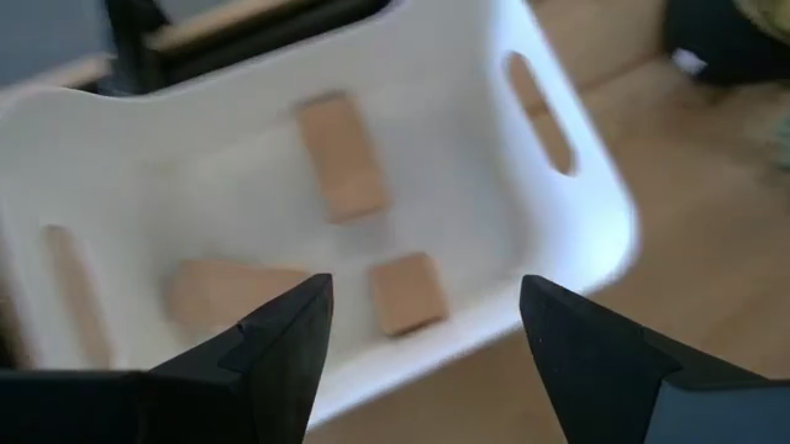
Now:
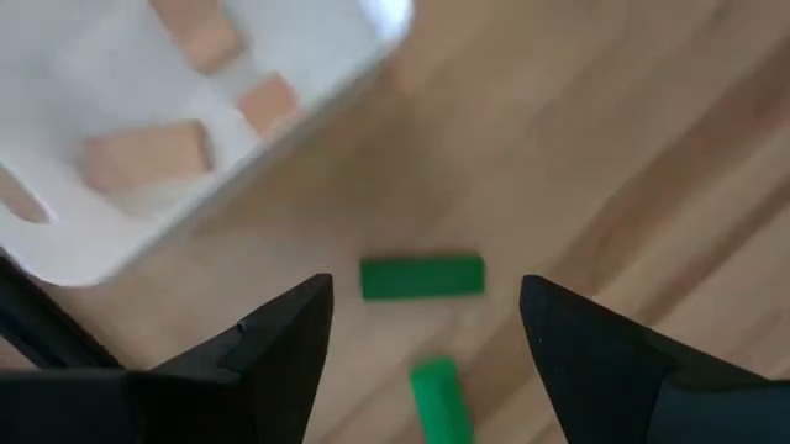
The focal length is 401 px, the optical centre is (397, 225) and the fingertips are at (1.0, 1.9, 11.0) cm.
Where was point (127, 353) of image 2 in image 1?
out of view
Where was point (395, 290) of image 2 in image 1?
out of view
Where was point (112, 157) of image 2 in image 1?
[200, 287]
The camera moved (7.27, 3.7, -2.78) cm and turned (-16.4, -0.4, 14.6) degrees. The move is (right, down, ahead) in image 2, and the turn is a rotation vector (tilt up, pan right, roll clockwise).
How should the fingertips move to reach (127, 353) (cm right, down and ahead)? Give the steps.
Same point in image 1: out of view, so can't triangulate
Estimated depth: about 24.5 cm
Right of the camera: about -16.7 cm
Down from the camera: about 7.9 cm
Offset = (right, down, depth) - fingertips = (-16.7, 7.9, 24.5) - (1.0, 1.9, 11.0) = (-17.7, 6.0, 13.5) cm
Is that point where the fingertips would close? no
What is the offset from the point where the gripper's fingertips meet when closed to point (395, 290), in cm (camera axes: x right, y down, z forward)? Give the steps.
Same point in image 1: out of view, so can't triangulate
Estimated depth: about 23.7 cm
Right of the camera = (x - centre x) * depth / focal length = (395 - 397) * 23.7 / 401 = -0.1 cm
Down from the camera = (y - centre y) * depth / focal length = (290 - 225) * 23.7 / 401 = 3.8 cm
Offset = (right, down, depth) - fingertips = (-0.1, 3.8, 23.7) - (1.0, 1.9, 11.0) = (-1.1, 1.9, 12.7) cm
Is that point where the fingertips would close? no
